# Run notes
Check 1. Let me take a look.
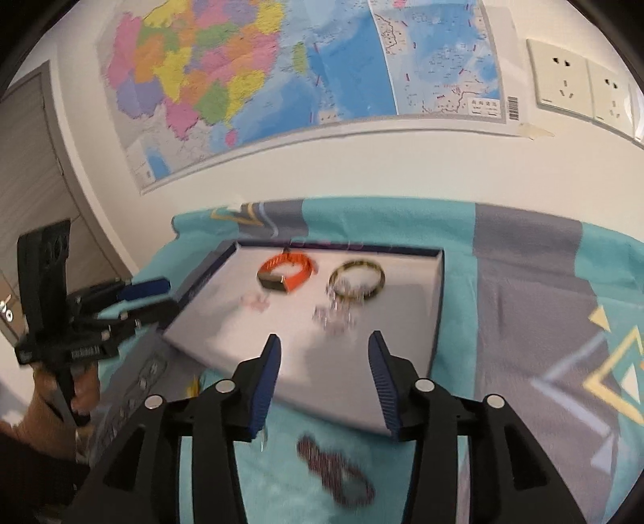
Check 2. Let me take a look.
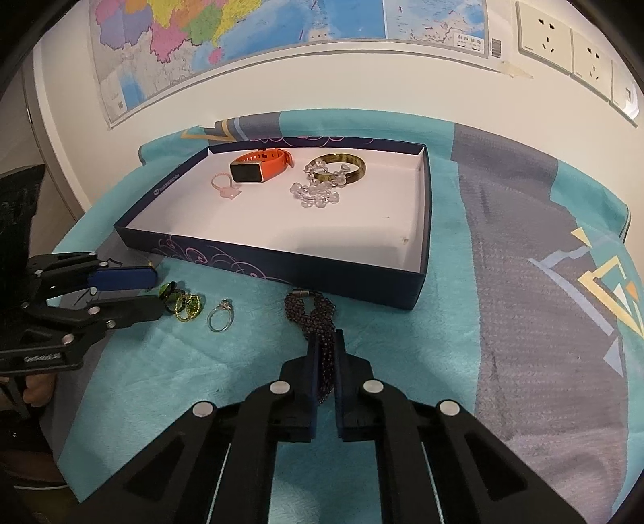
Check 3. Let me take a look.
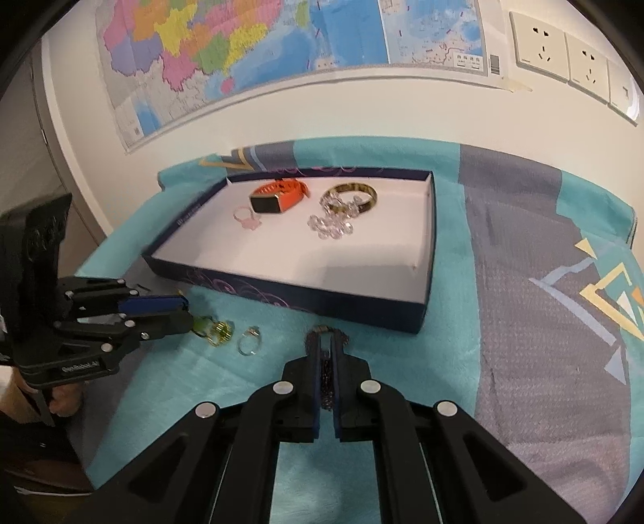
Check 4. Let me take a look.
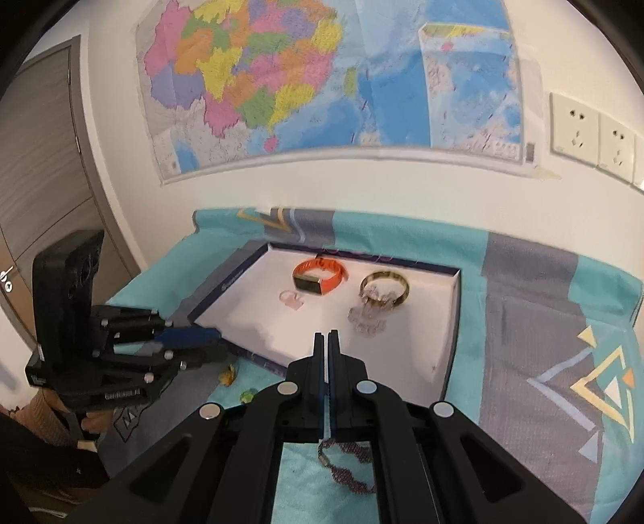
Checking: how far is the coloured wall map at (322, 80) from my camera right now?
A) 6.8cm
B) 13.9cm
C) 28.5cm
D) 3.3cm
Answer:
C
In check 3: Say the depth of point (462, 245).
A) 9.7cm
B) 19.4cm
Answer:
B
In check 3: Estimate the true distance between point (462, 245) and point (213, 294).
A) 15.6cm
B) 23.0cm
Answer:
B
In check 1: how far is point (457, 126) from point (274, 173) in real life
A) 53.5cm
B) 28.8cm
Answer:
B
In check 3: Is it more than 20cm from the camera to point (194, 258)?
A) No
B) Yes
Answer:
B
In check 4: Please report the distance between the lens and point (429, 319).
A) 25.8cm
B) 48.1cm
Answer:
A
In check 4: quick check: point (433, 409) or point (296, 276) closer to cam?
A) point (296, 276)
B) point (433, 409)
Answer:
B
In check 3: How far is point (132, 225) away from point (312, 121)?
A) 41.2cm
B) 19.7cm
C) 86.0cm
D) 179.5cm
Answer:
A
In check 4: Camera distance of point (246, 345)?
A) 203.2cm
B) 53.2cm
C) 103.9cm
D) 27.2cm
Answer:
D
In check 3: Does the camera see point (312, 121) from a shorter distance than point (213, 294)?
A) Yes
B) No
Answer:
B
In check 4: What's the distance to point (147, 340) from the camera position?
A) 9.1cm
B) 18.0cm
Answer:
B
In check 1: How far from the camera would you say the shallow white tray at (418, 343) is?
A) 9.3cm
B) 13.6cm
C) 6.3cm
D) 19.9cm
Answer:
D
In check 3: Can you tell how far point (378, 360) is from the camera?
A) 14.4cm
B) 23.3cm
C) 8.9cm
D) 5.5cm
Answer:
A
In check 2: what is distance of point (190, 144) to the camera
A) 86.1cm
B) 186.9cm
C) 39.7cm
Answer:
C
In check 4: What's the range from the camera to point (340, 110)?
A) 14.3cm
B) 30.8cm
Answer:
B
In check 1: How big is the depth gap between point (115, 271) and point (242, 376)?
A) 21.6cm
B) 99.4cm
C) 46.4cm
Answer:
B
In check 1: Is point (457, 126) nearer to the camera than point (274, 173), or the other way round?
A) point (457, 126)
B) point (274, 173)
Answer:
A
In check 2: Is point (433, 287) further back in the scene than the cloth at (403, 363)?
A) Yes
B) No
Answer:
A
